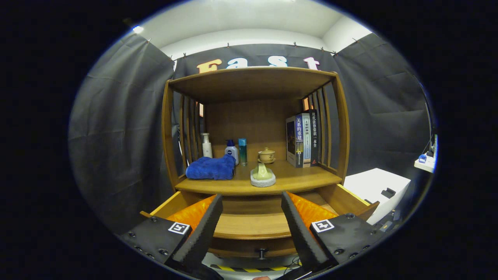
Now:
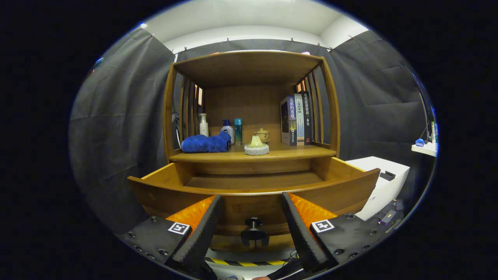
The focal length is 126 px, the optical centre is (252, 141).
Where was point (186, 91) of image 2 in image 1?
[186, 110]
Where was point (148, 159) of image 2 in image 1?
[152, 174]
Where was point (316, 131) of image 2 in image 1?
[323, 152]
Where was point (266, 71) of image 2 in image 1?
[271, 88]
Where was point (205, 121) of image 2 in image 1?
[208, 141]
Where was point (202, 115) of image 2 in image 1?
[204, 135]
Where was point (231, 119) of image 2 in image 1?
[235, 139]
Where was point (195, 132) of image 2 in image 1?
[198, 152]
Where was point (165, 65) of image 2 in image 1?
[163, 74]
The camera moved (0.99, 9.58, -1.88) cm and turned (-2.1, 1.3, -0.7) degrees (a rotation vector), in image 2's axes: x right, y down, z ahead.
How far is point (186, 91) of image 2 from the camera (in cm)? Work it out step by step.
In image 1: (186, 110)
Lens distortion: too large to triangulate
Estimated depth ≈ 49.1 cm
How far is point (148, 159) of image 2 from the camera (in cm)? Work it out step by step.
In image 1: (152, 174)
Lens distortion: too large to triangulate
Estimated depth ≈ 72.6 cm
